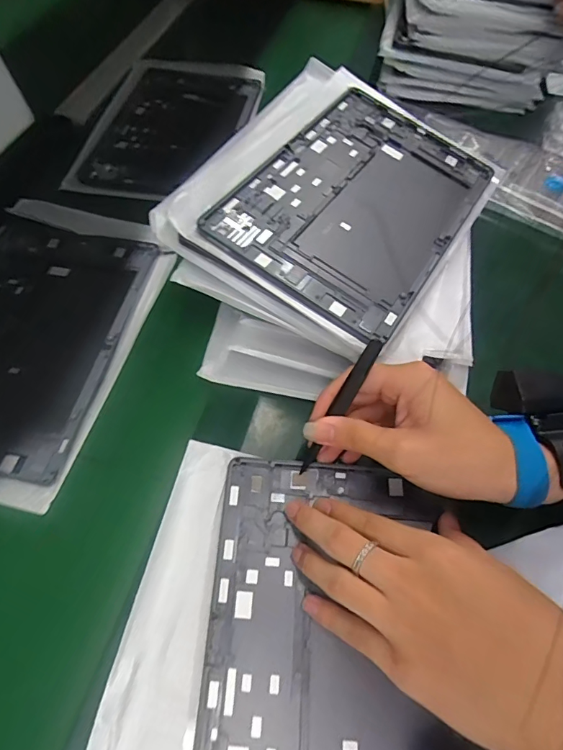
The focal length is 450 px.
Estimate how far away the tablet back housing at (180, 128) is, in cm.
54.5
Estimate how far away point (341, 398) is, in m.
0.310
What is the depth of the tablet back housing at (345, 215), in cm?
38.5
